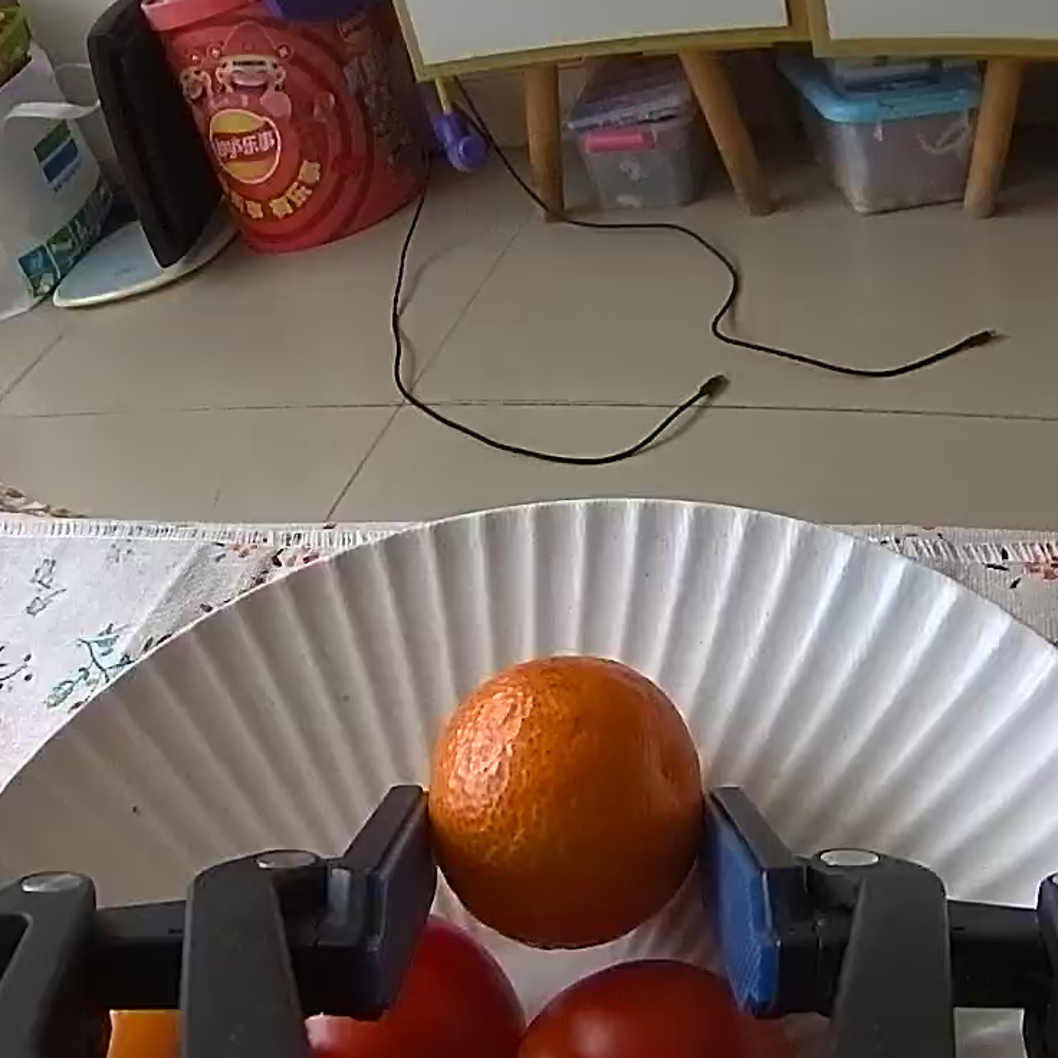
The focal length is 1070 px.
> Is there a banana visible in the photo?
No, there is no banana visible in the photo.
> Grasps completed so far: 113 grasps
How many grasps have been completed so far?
A total of 113 grasps have been completed so far.
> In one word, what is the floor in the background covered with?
Tiles
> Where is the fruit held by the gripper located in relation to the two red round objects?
The fruit is above the two red round objects, between the jaws of the gripper.
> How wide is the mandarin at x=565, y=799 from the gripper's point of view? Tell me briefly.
Somewhere near 34 mm.
